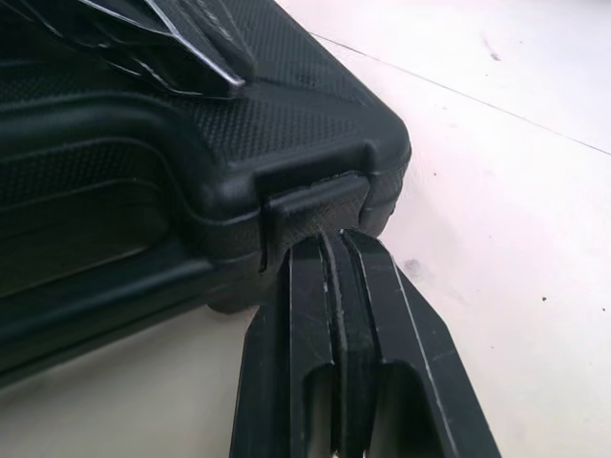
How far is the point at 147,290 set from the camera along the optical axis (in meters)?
0.077

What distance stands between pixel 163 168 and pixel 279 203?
0.029 metres

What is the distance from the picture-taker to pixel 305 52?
0.112 m

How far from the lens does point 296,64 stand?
0.342 ft

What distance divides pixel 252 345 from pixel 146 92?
0.063 metres

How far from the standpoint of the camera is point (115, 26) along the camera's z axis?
0.252 feet

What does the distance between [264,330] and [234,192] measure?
0.032 metres

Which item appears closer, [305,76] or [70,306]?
[70,306]

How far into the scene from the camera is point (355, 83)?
104 millimetres

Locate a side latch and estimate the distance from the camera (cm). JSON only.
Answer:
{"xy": [315, 203], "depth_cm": 8.8}

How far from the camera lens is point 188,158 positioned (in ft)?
0.272

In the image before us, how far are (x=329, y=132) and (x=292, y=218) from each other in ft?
0.072

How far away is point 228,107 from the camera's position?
0.287 feet

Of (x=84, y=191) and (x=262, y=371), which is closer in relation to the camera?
(x=262, y=371)

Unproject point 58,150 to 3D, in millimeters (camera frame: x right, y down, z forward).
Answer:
(-53, -17, 79)

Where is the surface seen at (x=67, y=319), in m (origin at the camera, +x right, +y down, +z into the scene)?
(-0.047, 0.017, 0.073)

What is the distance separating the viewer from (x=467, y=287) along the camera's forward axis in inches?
4.95

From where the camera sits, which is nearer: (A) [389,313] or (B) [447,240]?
(A) [389,313]
